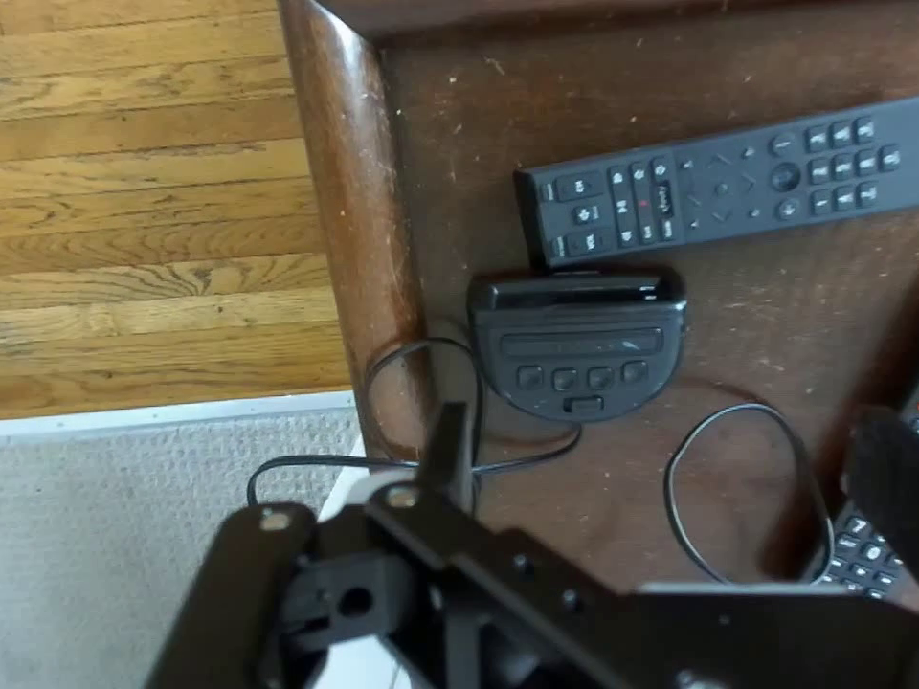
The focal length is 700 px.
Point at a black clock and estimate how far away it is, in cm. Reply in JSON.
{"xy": [579, 355], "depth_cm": 30.7}
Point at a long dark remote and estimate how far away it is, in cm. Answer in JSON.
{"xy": [739, 177], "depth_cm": 29.8}
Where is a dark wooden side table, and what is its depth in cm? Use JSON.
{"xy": [768, 316], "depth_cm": 34.3}
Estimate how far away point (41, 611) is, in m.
1.205
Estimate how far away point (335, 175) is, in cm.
29.5
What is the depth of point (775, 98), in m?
0.307
